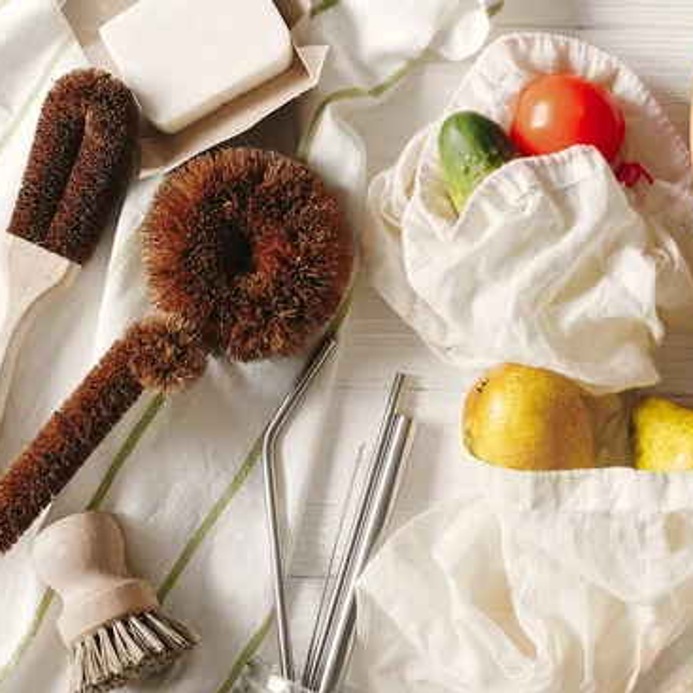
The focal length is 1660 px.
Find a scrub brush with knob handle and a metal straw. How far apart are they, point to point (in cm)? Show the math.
Scrub brush with knob handle: at (104, 607), depth ~ 86.4 cm
Metal straw: at (274, 508), depth ~ 90.4 cm
Gap in the image plane ~ 9.6 cm
Depth gap = 90.4 - 86.4 = 4.0 cm
Distance = sqrt(gap in the image plane**2 + depth gap**2) = sqrt(9.6**2 + 4.0**2) = 10.4 cm
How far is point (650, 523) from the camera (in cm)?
85.6
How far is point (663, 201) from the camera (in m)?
0.910
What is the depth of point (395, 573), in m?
0.888
